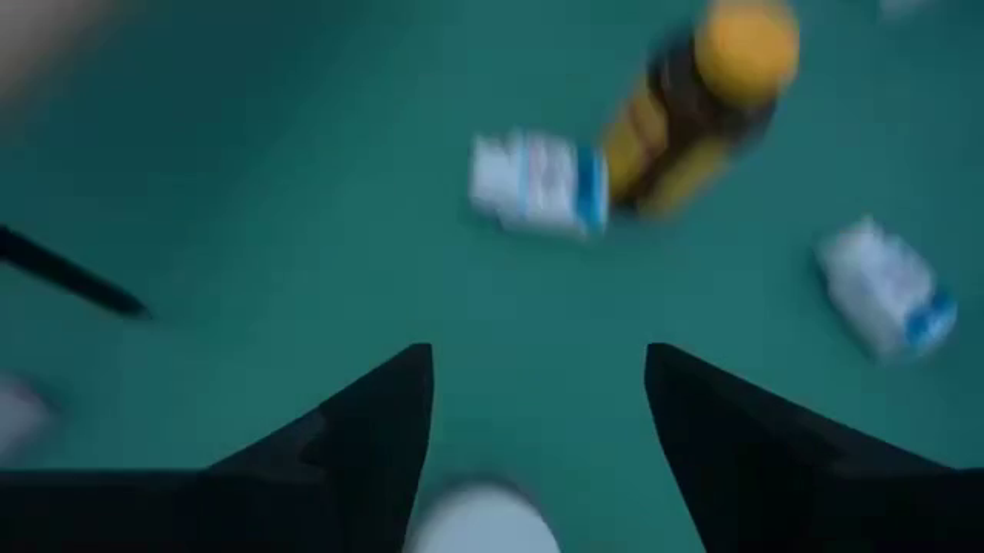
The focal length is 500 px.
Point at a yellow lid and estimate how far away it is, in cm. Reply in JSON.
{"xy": [746, 43], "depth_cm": 21.9}
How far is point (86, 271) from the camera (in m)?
0.270
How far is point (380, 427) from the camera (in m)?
0.073
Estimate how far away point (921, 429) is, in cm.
34.4
